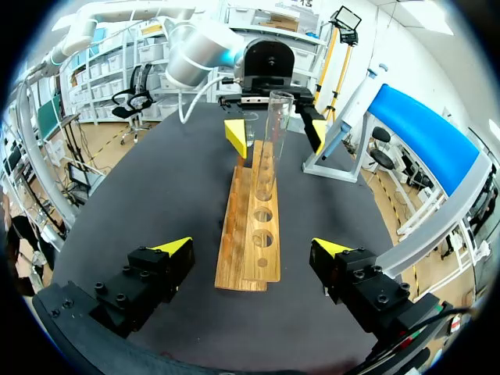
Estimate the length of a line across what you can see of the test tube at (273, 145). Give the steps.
True size ≈ 1.8 cm
Edge pixels: (263, 144), (282, 147)
Apparent size = √((282 − 263)² + (147 − 144)²) = 19 px
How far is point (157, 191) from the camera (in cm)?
28.7
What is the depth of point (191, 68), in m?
0.262
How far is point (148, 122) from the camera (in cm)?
203.7
